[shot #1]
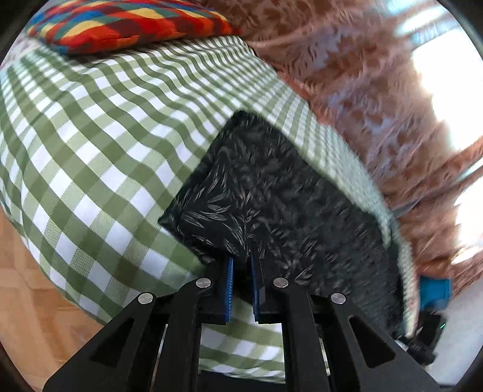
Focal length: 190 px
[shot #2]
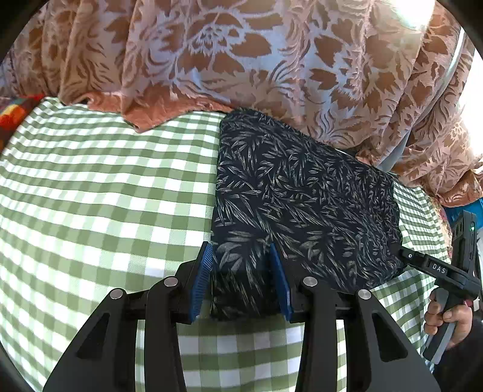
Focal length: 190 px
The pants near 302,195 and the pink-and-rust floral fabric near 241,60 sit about 24.4 cm from each other.
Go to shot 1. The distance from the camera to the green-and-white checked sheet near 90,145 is 10.0 cm.
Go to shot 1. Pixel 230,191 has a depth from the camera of 14.5 cm.
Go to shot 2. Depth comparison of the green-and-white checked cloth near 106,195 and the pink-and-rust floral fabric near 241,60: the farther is the pink-and-rust floral fabric.
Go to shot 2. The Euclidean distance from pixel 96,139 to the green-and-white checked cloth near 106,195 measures 11.5 cm.
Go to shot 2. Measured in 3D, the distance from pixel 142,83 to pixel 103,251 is 23.9 cm.
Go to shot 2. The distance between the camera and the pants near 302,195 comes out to 17.4 cm.
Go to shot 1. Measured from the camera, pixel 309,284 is 14.6 cm away.
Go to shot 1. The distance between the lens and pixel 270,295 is 7.3 cm.
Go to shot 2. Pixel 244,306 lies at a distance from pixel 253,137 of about 16.2 cm.
